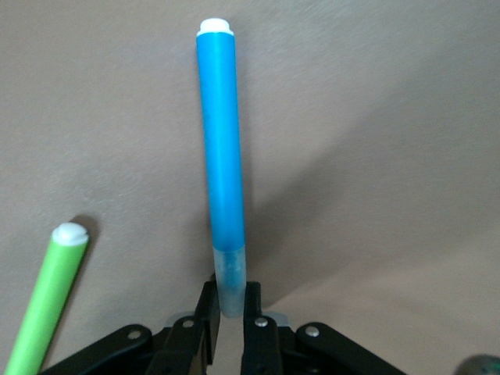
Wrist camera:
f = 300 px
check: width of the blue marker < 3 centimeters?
Yep
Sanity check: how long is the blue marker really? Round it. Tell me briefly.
Best guess, 13 centimeters.
